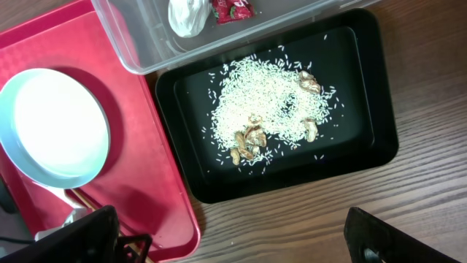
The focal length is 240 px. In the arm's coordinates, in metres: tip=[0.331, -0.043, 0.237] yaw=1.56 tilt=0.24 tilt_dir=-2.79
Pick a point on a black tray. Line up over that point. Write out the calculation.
Black tray: at (346, 55)
Where the gripper would land: (247, 121)
Gap right in the picture ≈ 0.124 m
Gap up in the picture ≈ 0.087 m
Picture right, in the arm's axes = (cos(yaw), sin(yaw)) = (cos(1.56), sin(1.56)) = (0.011, 1.000)
Picture up, in the arm's axes = (-sin(yaw), cos(yaw)) = (-1.000, 0.011)
Move = gap right * picture right + gap up * picture up = 0.124 * (0.011, 1.000) + 0.087 * (-1.000, 0.011) = (-0.086, 0.125) m
Goal = tip + move = (0.331, -0.043) + (-0.086, 0.125) = (0.245, 0.082) m
Length of the move = sqrt((-0.086)^2 + 0.125^2) = 0.152 m
Lined up before moving (within 0.02 m)? 0.152 >= 0.02, so no
